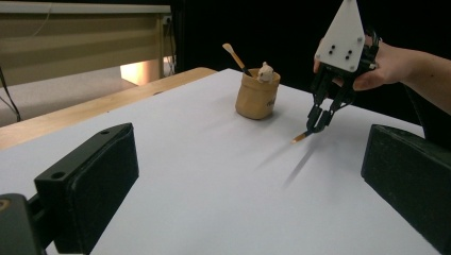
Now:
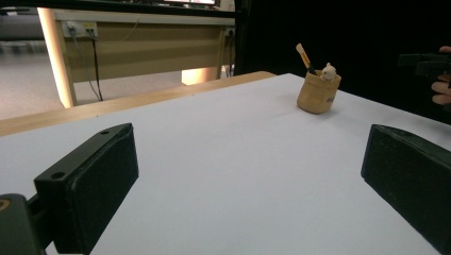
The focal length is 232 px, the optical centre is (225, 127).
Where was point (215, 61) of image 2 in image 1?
[155, 53]
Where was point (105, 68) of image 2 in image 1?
[14, 71]
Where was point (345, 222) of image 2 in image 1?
out of view
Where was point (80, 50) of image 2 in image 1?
out of view
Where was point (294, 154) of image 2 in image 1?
[231, 184]
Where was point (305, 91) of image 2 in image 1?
[243, 96]
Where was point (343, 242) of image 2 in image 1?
out of view
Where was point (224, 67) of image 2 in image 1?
[167, 58]
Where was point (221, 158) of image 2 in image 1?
[136, 211]
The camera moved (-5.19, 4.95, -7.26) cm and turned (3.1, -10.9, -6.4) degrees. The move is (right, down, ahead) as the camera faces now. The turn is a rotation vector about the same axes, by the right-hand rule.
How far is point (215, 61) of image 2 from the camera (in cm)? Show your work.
In image 1: (155, 53)
Lens distortion: small
Without the rotation = (155, 53) rotated by (-3.1, 10.9, 6.4) degrees = (209, 64)
Disparity in x = 209 - 215 = -6 px, too small to triangulate
Depth ~ 209.6 cm
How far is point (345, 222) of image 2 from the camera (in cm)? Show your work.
In image 1: out of view, so can't triangulate
Depth ~ 25.0 cm
